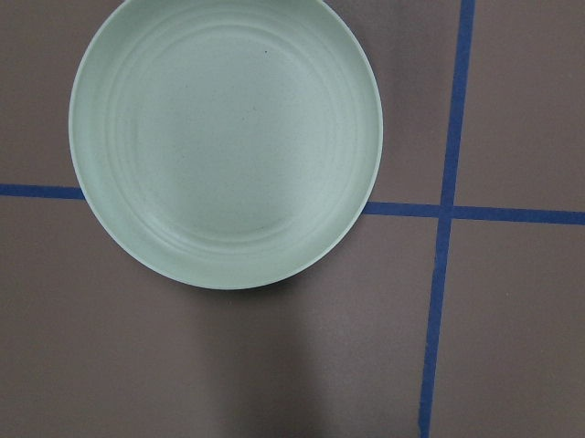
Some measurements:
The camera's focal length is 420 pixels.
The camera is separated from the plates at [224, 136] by 33 centimetres.
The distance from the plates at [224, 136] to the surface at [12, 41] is 19 centimetres.
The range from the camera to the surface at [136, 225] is 33 centimetres.
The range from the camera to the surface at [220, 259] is 34 centimetres.
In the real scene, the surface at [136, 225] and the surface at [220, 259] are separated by 7 centimetres, point to point.
